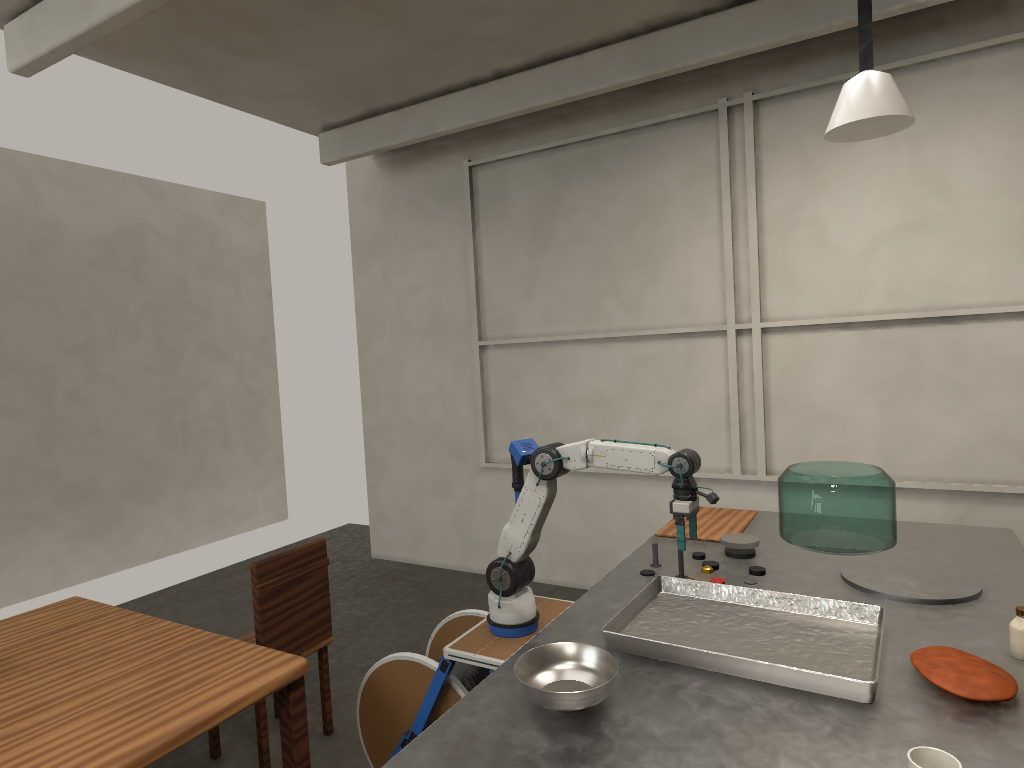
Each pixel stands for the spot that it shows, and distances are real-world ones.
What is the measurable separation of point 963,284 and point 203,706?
3.992 m

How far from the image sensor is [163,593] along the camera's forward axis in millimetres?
5198

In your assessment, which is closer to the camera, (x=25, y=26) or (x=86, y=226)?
(x=25, y=26)

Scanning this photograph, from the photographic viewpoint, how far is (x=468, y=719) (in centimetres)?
155.3

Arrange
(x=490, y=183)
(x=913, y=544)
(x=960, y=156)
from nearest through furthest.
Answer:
(x=913, y=544) → (x=960, y=156) → (x=490, y=183)

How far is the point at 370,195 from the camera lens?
5.552 meters

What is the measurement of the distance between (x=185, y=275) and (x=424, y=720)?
564.8 cm

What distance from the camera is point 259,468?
7.146 meters

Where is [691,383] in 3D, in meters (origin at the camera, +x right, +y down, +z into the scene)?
(1.182, -0.003, 4.288)

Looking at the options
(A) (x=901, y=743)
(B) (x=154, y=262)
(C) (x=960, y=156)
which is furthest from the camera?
(B) (x=154, y=262)

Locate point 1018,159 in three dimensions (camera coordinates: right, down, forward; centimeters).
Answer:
(261.3, -115.8, 336.0)

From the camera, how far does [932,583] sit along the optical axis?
2157 millimetres

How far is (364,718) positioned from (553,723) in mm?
1124

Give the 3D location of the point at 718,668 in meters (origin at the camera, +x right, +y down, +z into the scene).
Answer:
(0.538, 0.742, 1.698)

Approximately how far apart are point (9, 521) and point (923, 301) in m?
6.595

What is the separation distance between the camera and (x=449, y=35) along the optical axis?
3533 millimetres

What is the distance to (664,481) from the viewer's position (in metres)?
4.427

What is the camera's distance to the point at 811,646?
5.943 feet

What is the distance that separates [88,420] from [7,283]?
49.47 inches

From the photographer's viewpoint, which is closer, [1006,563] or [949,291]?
[1006,563]

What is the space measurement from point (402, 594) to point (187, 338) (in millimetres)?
3506

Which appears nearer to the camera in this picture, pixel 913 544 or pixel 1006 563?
pixel 1006 563

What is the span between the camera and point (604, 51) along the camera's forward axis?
3.706 meters
